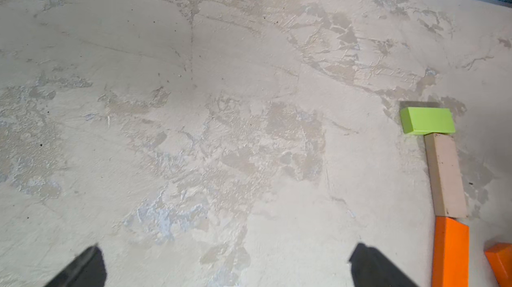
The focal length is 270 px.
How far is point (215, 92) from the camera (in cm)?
30.9
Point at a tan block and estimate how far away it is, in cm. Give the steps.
Pixel: (449, 200)
Endpoints: (429, 178), (460, 173)
Size in pixels = √((460 - 429)² + (178 - 173)²) = 31 px
Real size ≈ 3.6 cm
Depth = focal length × real size / size in pixels = 270 × 3.6 / 31 = 31.4 cm
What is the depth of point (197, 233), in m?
0.26
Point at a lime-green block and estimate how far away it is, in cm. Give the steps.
Pixel: (424, 121)
Endpoints: (401, 121), (452, 121)
Size in pixels = 452 - 401 = 51 px
Real size ≈ 6.5 cm
Depth = focal length × real size / size in pixels = 270 × 6.5 / 51 = 34.4 cm
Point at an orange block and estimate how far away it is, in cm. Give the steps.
Pixel: (452, 232)
Endpoints: (432, 268), (468, 269)
Size in pixels = √((468 - 432)² + (269 - 268)²) = 36 px
Real size ≈ 3.6 cm
Depth = focal length × real size / size in pixels = 270 × 3.6 / 36 = 27.0 cm
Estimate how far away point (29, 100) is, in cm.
27.3
